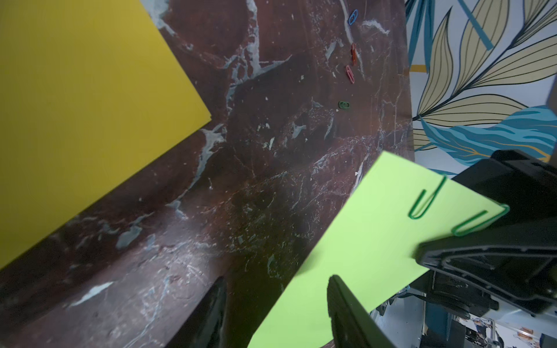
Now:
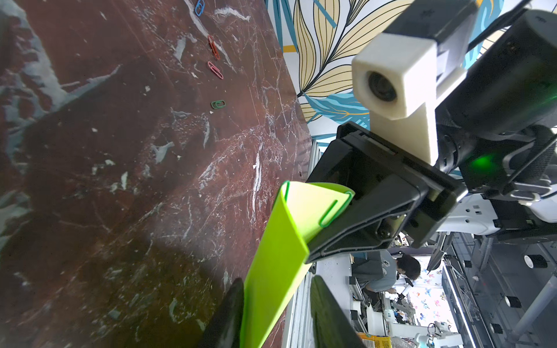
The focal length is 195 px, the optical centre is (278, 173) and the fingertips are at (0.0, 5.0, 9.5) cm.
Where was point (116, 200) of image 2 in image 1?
[263, 155]
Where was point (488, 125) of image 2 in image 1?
out of view
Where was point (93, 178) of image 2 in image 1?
[257, 133]
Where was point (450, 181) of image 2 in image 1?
out of view
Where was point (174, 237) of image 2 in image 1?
[286, 204]
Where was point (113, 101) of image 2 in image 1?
[281, 81]
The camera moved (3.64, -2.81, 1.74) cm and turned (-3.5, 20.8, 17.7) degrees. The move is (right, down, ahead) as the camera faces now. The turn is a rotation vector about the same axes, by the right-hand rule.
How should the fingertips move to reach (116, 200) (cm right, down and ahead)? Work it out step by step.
In image 1: (263, 155)
Lens distortion: small
Without the rotation = (263, 155) rotated by (3.5, -20.8, -17.7) degrees = (179, 158)
Disparity in x = 179 - 116 = 63 px
Pixels from centre = 179 - 278 = -99 px
Depth = (focal length * move right - pixels from centre * move ahead) / disparity = (195 * 3.64 - (-99) * 1.74) / 63 = (709.8 - (-172.26)) / 63 = 882.06 / 63 = 14.0 cm
Right of the camera = (x - centre x) * depth / focal length = (116 - 278) * 14.0 / 195 = -11.6 cm
Down from the camera = (y - centre y) * depth / focal length = (200 - 173) * 14.0 / 195 = 1.9 cm
From the fingertips = (right, down, depth) - fingertips = (-11.6, 1.9, 14.0) - (0.0, 5.0, 9.5) = (-11.6, -3.1, 4.5) cm
Would closing now pinch that exact spot? no
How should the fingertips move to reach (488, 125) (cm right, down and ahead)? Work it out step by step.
In image 1: out of view, so can't triangulate
Estimated depth ≈ 14.3 cm
Right of the camera ≈ 15.5 cm
Down from the camera ≈ -3.3 cm
From the fingertips = (right, down, depth) - fingertips = (15.5, -3.3, 14.3) - (0.0, 5.0, 9.5) = (15.5, -8.3, 4.8) cm
Would closing now pinch that exact spot? no
